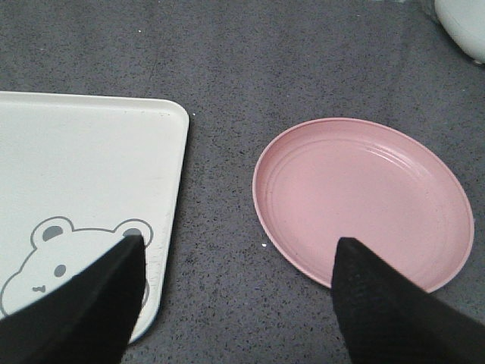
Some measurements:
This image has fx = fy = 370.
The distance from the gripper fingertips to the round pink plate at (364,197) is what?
Around 27.7 cm

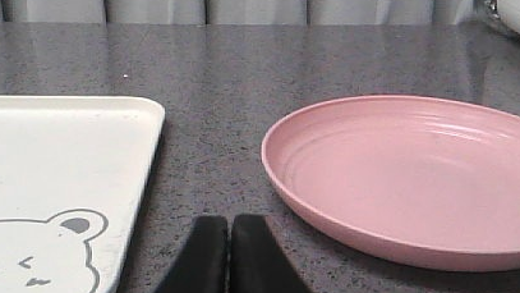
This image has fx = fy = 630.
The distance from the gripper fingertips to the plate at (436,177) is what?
Around 30.8 cm

